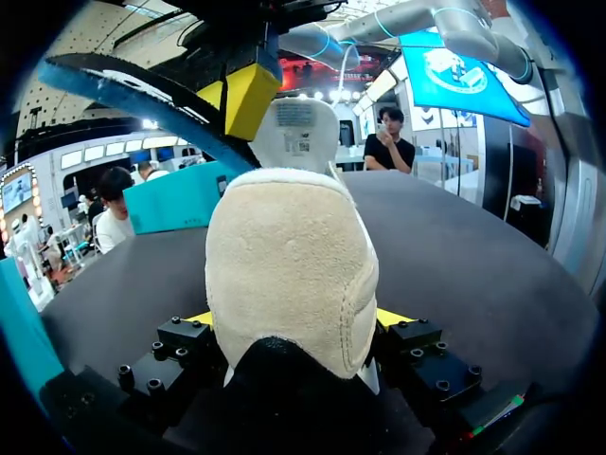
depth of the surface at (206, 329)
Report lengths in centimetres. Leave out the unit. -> 8.0
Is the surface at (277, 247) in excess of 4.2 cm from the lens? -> yes
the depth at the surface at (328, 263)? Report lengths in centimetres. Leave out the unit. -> 6.7
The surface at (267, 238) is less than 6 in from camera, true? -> yes
